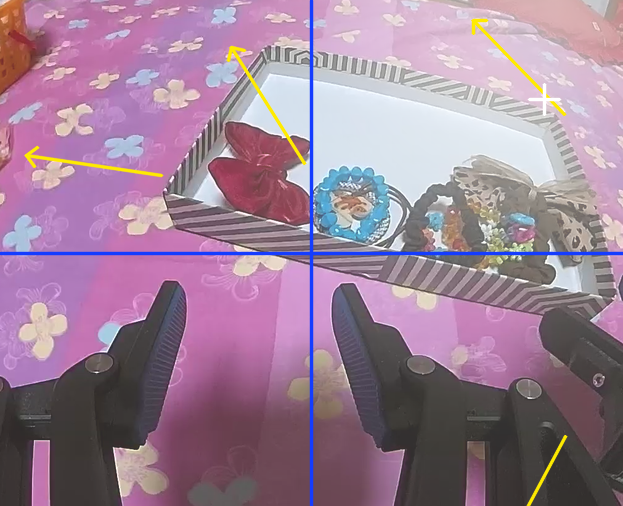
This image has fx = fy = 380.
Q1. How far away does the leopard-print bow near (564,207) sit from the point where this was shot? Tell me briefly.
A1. I'd say 25.9 cm.

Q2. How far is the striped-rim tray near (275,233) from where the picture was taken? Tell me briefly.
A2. It's about 23.0 cm away.

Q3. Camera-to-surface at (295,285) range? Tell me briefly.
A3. 24.4 cm or so.

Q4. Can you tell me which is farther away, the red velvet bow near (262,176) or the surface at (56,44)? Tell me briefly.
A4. It's the surface at (56,44).

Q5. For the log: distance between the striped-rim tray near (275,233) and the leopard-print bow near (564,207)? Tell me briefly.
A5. Best guess: 23.3 cm.

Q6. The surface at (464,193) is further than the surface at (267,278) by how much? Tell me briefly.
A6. By about 4.1 cm.

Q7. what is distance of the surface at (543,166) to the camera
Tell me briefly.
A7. It's about 33.5 cm away.

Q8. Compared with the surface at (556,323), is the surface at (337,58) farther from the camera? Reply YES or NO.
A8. YES.

